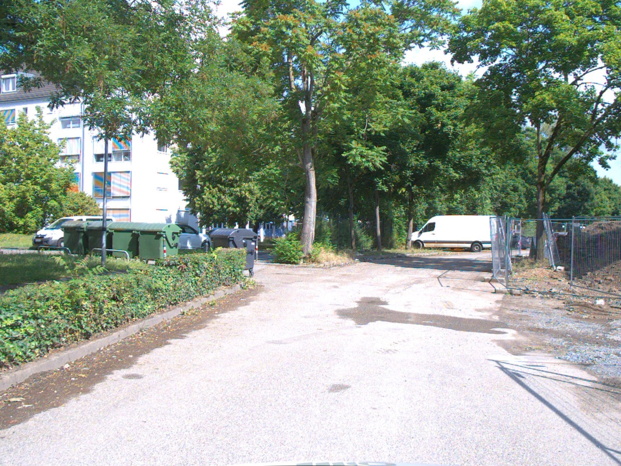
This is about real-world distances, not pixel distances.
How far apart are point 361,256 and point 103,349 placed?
2572 centimetres

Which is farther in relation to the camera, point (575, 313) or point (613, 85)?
point (613, 85)

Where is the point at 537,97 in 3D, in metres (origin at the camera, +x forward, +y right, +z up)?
(22.71, 8.25, 4.68)

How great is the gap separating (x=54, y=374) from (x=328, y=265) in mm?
19320

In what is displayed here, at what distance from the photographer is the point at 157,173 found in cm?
5510

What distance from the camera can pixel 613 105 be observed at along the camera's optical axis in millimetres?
20294

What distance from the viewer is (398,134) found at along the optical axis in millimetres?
30156

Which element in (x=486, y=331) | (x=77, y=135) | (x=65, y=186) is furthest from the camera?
(x=77, y=135)

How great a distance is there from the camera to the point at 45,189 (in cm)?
4242

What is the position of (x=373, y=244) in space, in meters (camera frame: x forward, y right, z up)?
(38.58, 3.87, -0.67)

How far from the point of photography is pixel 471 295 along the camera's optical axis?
17.2m

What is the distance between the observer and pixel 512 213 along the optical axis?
69.3 m

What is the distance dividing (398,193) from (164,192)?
2552cm

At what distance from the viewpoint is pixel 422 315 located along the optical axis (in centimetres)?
1279

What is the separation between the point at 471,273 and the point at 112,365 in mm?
19731

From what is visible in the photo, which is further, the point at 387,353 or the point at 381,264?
the point at 381,264

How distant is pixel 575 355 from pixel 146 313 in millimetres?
6258

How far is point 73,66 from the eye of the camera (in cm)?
734

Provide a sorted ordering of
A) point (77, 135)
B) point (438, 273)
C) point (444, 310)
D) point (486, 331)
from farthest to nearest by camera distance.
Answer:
point (77, 135) → point (438, 273) → point (444, 310) → point (486, 331)

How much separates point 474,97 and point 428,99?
8323mm

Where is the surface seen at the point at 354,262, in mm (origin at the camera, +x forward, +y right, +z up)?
(29792, 2072, -1324)

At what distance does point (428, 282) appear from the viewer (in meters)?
21.2

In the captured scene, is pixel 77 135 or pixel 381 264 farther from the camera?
pixel 77 135
